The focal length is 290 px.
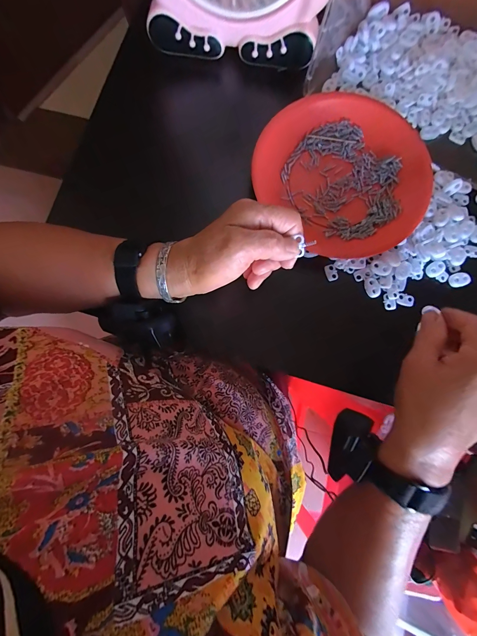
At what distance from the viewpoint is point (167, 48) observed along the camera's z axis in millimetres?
352

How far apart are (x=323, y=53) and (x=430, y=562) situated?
2.726ft

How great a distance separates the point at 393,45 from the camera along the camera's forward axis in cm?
35.1

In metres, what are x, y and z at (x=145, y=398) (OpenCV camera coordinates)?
(-0.073, 0.063, 0.225)

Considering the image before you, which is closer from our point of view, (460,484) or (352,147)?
(352,147)

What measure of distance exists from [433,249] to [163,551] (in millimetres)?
371

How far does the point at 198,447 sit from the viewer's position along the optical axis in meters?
0.203

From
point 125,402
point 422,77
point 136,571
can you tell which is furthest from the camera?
point 422,77

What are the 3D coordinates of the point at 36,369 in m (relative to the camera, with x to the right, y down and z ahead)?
(-0.145, 0.037, 0.205)

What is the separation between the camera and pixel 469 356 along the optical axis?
22.5 cm

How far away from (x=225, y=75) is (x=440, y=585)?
88.6 cm

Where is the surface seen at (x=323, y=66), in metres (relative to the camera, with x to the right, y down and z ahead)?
(0.103, -0.307, 0.349)

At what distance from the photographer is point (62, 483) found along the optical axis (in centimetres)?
15.4

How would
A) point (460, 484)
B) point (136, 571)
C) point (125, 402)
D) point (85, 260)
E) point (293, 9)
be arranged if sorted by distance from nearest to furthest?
1. point (136, 571)
2. point (125, 402)
3. point (85, 260)
4. point (293, 9)
5. point (460, 484)

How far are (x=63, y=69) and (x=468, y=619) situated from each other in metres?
2.040

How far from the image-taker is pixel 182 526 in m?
0.169

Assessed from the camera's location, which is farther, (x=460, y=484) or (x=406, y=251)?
(x=460, y=484)

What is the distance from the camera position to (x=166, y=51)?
1.168 feet

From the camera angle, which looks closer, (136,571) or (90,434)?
(136,571)

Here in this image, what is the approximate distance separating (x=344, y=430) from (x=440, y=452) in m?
0.074

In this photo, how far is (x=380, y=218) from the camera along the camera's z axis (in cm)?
32.9

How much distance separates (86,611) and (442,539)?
62.4cm

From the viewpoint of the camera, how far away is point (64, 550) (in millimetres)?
139
